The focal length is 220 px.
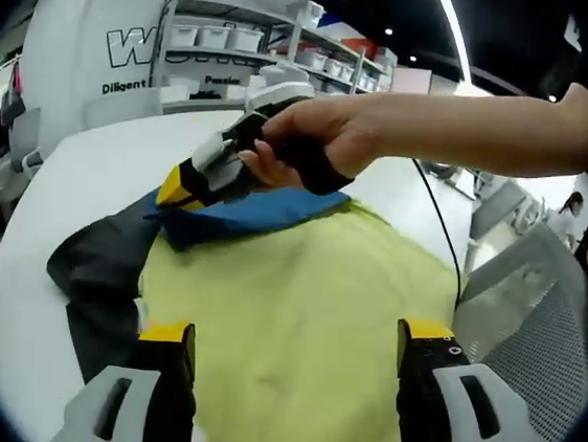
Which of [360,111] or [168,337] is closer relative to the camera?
[168,337]

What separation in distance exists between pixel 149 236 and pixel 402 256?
326mm

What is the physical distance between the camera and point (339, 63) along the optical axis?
271.5cm

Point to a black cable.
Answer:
(441, 219)

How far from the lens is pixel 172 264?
193mm

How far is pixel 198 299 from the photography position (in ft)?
0.565

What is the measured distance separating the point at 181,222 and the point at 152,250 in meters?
0.048

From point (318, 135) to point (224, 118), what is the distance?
2.699 feet

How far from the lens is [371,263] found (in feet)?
0.852

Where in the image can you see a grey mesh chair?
(542, 318)

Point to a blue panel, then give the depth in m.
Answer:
(261,210), 0.302 m

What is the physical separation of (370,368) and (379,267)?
13.3cm

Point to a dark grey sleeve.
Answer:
(103, 261)

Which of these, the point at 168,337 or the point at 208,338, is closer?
the point at 168,337

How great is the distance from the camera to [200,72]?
2.066 m

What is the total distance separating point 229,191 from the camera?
0.626ft

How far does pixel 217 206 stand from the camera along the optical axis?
287mm

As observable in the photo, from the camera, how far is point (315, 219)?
31.8 cm

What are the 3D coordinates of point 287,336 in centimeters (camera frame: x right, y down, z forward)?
(-0.6, 9.3, 16.3)

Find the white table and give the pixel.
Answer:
[92,173]

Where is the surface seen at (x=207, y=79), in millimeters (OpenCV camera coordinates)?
(-1063, -1746, 2180)

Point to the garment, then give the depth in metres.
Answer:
(301, 309), 0.189 metres

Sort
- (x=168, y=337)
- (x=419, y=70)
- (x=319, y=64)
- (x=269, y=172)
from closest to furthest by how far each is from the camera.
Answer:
1. (x=168, y=337)
2. (x=269, y=172)
3. (x=419, y=70)
4. (x=319, y=64)
